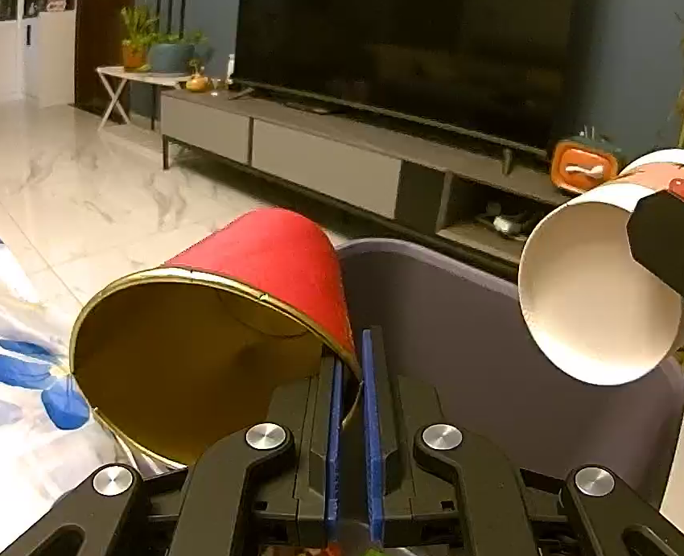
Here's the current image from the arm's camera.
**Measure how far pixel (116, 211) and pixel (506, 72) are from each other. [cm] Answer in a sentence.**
Pixel (506, 72) lies at a distance from pixel (116, 211) of about 149.8 centimeters.

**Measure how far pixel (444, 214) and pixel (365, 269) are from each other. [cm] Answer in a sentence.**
Pixel (365, 269) lies at a distance from pixel (444, 214) of about 107.9 centimeters.

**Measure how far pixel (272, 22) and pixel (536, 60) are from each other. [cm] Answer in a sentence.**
Pixel (536, 60) lies at a distance from pixel (272, 22) of about 112.7 centimeters.

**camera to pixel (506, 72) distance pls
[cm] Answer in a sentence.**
Pixel (506, 72) appears at a camera distance of 131.8 centimeters.

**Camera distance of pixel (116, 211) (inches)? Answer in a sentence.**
The z-distance from the camera to pixel (116, 211) is 69.7 inches.

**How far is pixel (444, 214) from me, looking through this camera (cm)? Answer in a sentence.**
Seen from the camera, pixel (444, 214) lies at a depth of 135.4 centimeters.

